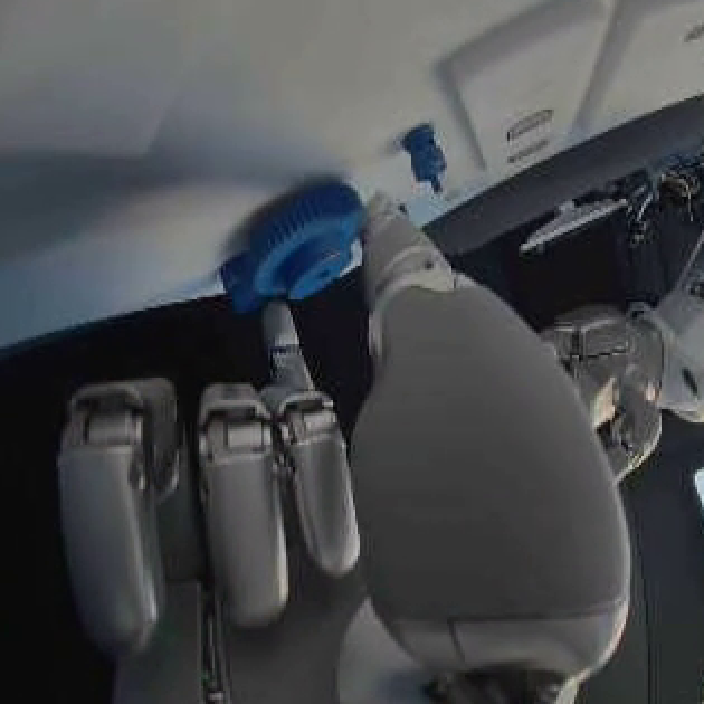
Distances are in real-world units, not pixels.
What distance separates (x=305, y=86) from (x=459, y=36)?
1.72 inches

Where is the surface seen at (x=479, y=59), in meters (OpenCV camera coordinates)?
(0.037, -0.070, 0.068)

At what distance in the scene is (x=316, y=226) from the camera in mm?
115

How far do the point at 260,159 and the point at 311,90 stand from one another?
0.093 feet

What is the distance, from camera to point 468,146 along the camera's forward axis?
13.4 centimetres

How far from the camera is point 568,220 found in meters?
1.163

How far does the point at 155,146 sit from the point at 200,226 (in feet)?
0.162

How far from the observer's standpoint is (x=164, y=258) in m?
0.115

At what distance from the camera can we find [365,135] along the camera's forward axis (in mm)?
99

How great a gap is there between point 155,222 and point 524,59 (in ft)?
0.424

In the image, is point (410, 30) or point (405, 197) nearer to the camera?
point (410, 30)

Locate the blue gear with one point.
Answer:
(293,246)

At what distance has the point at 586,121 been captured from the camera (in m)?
0.119

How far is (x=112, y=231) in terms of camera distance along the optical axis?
0.080m

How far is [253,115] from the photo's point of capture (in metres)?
0.069

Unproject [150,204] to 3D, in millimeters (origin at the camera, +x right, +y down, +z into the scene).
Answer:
(-65, -38, 81)

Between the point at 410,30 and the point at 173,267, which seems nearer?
the point at 410,30

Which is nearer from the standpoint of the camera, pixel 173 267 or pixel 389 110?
pixel 389 110
